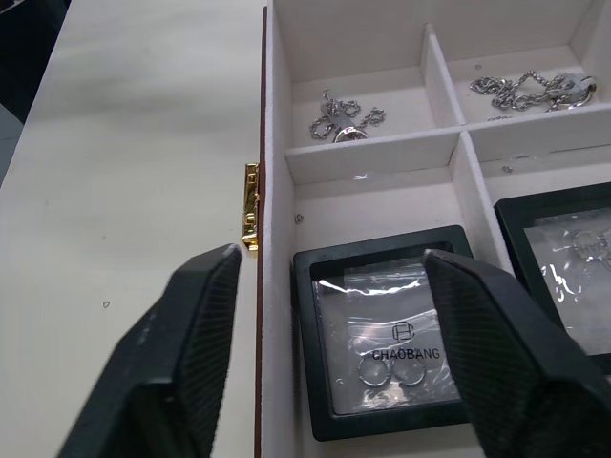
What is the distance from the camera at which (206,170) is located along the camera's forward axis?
0.208 m

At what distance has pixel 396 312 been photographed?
14.9cm

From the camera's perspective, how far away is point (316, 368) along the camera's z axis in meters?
0.134

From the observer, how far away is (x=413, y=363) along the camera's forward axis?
0.138m

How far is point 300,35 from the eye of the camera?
19.0cm

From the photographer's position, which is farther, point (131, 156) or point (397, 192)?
point (131, 156)

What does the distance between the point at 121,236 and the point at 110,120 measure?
8.9cm

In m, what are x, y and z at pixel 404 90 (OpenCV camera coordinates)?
(0.056, -0.076, 0.204)

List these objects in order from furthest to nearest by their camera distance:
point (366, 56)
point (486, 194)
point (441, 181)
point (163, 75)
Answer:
point (163, 75)
point (366, 56)
point (441, 181)
point (486, 194)

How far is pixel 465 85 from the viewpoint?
0.197 metres

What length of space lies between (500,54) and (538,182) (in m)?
0.079

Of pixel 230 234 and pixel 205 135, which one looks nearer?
pixel 230 234

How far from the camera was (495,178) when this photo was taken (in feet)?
0.554

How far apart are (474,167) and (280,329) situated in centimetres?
10.3

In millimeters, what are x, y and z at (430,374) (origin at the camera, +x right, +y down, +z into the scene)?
(46, 54, 135)

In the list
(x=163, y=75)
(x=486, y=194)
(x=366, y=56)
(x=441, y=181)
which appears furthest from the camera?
(x=163, y=75)

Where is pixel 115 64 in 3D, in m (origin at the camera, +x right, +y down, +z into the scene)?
(-0.135, -0.118, 0.265)

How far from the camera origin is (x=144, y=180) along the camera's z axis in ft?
0.696

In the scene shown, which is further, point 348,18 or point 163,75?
point 163,75

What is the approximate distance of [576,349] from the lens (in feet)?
0.199

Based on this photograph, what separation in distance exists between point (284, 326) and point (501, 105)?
159 mm

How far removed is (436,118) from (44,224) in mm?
223

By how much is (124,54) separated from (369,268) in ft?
0.793
